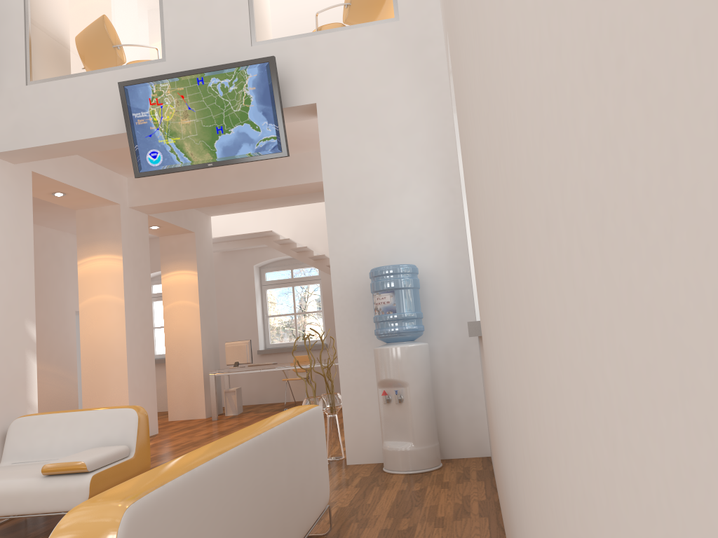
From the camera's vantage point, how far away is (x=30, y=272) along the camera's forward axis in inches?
243

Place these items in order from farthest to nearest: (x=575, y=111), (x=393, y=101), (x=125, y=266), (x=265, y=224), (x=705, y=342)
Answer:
(x=265, y=224) > (x=125, y=266) > (x=393, y=101) > (x=575, y=111) > (x=705, y=342)

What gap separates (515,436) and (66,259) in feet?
36.9

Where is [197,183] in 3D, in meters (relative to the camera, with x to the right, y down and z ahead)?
(-2.09, -1.11, 8.04)

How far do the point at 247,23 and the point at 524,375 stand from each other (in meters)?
5.28

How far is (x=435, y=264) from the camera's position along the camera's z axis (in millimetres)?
4950

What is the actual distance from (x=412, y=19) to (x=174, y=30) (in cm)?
213

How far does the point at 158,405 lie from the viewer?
11986 millimetres

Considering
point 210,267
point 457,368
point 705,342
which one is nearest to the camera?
point 705,342

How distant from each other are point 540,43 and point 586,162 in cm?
14

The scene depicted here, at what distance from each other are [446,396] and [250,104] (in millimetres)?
2868

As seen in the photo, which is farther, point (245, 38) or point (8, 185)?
point (8, 185)

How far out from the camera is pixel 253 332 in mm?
11810

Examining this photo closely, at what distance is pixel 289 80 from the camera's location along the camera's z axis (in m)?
5.33

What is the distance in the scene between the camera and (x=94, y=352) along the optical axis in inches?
308

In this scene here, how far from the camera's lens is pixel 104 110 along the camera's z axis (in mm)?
5610

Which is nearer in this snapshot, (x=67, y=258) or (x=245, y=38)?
(x=245, y=38)

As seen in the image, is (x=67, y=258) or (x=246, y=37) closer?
(x=246, y=37)

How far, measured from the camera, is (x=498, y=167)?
35.3 inches

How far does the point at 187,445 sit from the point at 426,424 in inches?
139

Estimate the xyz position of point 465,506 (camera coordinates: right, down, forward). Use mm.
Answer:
(583, 1303, 3413)

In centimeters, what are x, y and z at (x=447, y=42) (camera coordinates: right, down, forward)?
(54, -137, 377)

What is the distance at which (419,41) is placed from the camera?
5.17m
